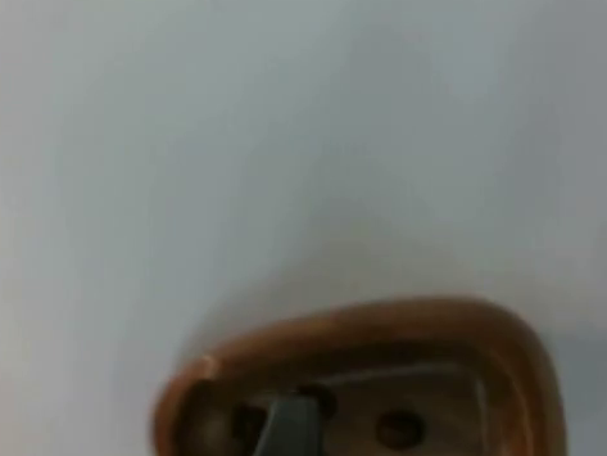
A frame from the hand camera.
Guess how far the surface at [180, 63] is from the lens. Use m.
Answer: about 0.231 m
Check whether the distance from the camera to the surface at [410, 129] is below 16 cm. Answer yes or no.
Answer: no
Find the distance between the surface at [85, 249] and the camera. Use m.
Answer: about 0.231 m
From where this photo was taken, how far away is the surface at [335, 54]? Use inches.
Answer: about 8.7 in
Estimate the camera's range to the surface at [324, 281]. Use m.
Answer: about 0.216 m
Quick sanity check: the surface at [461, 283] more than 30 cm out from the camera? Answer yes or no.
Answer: no
